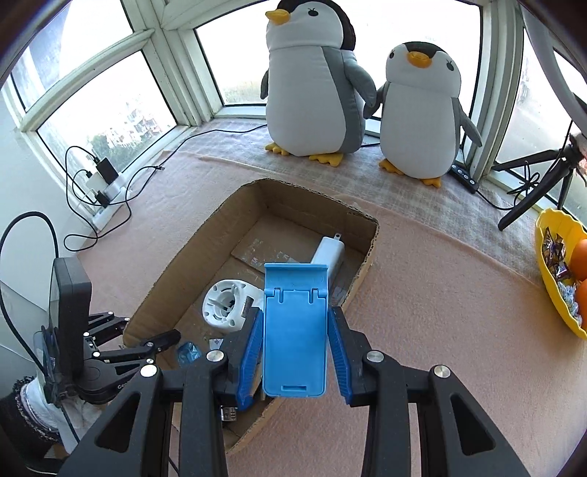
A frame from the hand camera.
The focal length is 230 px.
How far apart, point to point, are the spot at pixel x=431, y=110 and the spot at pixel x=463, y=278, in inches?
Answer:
8.4
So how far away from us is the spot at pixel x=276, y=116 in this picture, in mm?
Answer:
330
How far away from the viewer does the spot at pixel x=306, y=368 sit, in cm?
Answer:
10.7
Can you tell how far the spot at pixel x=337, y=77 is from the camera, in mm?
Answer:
245
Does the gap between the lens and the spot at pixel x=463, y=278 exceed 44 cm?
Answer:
No.
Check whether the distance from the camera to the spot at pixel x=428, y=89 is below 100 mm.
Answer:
No.
